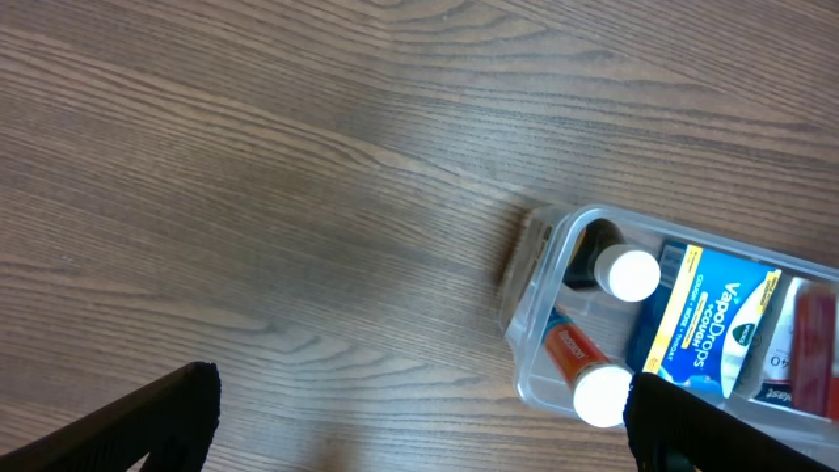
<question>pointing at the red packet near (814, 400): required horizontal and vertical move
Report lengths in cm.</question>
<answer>right by 31.2 centimetres, down by 19.2 centimetres</answer>
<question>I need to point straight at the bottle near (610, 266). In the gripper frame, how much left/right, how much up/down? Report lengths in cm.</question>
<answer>right by 10.5 centimetres, down by 4.6 centimetres</answer>
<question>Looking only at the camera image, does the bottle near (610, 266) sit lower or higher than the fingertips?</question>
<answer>higher</answer>
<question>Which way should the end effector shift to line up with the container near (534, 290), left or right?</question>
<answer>right</answer>
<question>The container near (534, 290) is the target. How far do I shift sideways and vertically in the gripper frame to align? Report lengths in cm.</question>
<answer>right by 7.2 centimetres, down by 7.6 centimetres</answer>
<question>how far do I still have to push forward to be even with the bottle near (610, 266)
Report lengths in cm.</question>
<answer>13.4 centimetres</answer>
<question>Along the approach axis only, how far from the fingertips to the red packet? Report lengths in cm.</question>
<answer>17.4 centimetres</answer>
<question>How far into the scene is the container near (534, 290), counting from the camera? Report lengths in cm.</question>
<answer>26.9 centimetres</answer>
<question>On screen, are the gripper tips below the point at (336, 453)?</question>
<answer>no</answer>
